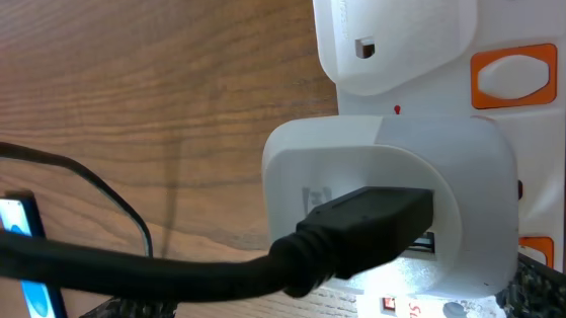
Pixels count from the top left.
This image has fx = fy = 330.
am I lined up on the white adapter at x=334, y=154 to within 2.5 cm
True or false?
False.
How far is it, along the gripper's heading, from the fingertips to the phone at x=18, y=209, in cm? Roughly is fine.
Around 19 cm.
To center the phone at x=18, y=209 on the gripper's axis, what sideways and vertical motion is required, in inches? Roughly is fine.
Left: 11 in, down: 4 in.
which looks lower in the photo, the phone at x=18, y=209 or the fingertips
The fingertips.
